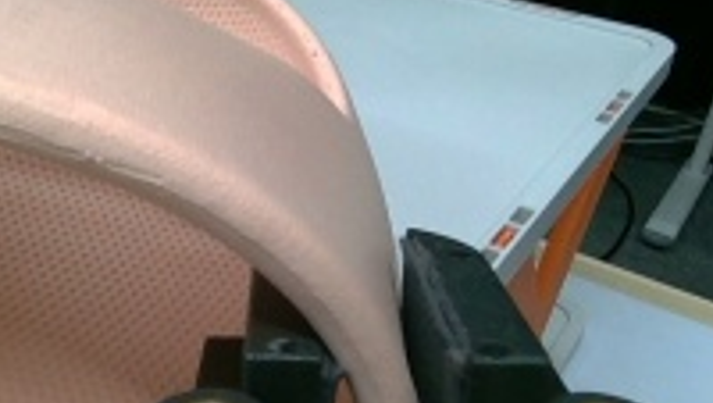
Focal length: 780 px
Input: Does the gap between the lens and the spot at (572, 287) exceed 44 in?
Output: no
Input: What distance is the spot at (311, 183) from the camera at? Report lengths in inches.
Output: 3.4 in
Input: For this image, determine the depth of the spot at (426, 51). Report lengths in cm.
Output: 34.3 cm
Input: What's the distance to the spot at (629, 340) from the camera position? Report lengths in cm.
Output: 46.0 cm
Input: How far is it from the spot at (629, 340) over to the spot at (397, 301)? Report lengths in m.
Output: 0.403 m
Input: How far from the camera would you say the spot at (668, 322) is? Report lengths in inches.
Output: 18.7 in
